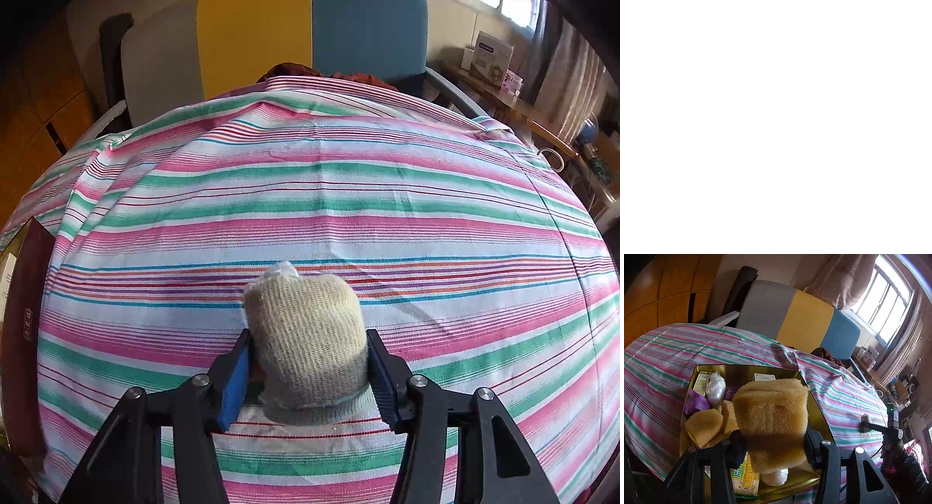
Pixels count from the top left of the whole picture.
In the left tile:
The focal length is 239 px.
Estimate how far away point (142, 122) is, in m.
0.660
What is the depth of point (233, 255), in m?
0.165
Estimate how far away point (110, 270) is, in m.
0.156
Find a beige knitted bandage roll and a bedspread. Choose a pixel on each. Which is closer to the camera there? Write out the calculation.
Beige knitted bandage roll: pixel (306, 333), depth ≈ 9.8 cm
Bedspread: pixel (310, 193), depth ≈ 19.3 cm
Depths: 9.8 < 19.3
Closer: beige knitted bandage roll
